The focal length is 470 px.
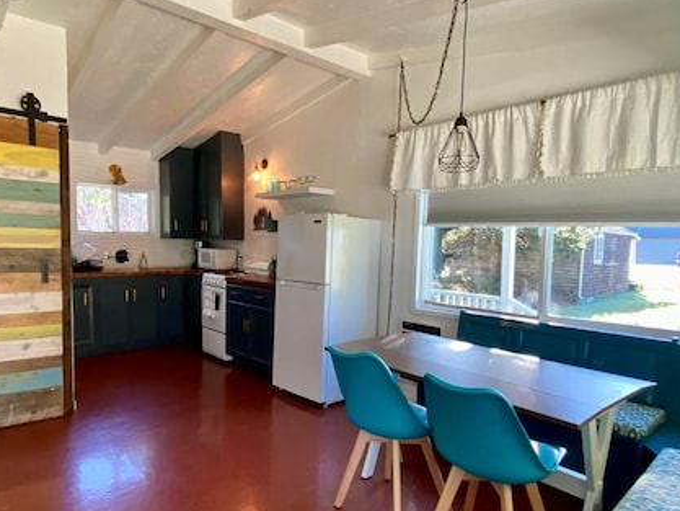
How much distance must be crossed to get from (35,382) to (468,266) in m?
3.30

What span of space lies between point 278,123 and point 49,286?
2.91 meters

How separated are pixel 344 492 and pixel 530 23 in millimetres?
2999

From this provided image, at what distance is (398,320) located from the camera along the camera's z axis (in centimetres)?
407

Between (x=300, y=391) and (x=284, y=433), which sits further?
(x=300, y=391)

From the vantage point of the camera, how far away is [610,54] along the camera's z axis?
9.47 feet

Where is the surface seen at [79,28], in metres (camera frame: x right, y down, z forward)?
(-1.88, -1.62, 3.42)

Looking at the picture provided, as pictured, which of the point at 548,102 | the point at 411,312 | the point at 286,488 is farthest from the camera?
the point at 411,312

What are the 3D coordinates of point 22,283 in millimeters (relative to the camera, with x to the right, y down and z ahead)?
(-2201, 196, 3169)

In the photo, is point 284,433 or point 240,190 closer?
point 284,433

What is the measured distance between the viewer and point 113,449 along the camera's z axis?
9.47ft

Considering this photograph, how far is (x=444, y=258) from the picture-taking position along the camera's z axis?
12.7 ft

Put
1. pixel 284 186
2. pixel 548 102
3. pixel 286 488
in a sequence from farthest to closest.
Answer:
pixel 284 186
pixel 548 102
pixel 286 488

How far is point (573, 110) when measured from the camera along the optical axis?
296cm

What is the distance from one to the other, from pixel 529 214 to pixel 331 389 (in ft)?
6.56

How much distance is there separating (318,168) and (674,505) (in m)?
3.84

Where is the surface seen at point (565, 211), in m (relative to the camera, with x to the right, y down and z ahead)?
(1.42, -0.27, 3.09)

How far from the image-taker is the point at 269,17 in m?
3.41

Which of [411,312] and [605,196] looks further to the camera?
[411,312]

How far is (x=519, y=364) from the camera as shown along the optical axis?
2412mm

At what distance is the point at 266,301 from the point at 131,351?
205cm

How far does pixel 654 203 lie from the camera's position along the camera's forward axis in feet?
9.01

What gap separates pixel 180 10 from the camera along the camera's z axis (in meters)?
2.98
